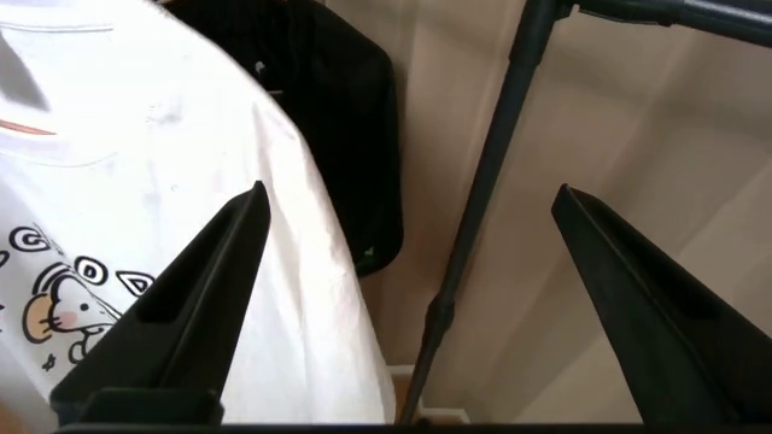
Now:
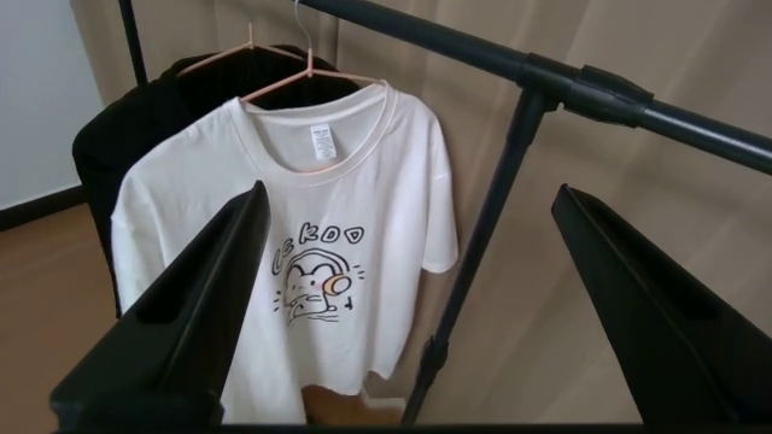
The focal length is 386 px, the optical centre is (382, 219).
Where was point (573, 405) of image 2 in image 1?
[590, 364]
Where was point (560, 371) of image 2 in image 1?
[576, 330]
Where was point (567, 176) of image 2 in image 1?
[583, 115]
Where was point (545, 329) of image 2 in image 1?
[560, 287]
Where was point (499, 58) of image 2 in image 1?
out of view
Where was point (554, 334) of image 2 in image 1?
[569, 292]
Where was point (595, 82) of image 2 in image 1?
out of view
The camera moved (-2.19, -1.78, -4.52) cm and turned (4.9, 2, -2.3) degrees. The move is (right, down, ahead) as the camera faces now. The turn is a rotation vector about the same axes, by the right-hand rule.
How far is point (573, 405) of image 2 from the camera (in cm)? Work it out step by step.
Same point in image 1: (590, 364)
Lens distortion: small
With the camera's turn undone = (590, 364) rotated by (-4.9, -2, 2.3) degrees = (574, 408)
Disparity in y = 408 - 405 = 3 px, too small to triangulate
Depth: about 76.6 cm
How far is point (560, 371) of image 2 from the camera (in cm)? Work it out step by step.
Same point in image 1: (576, 330)
Lens distortion: small
With the camera's turn undone = (576, 330) rotated by (-4.9, -2, 2.3) degrees = (560, 372)
Disparity in y = 372 - 371 = 1 px, too small to triangulate
Depth: about 73.4 cm
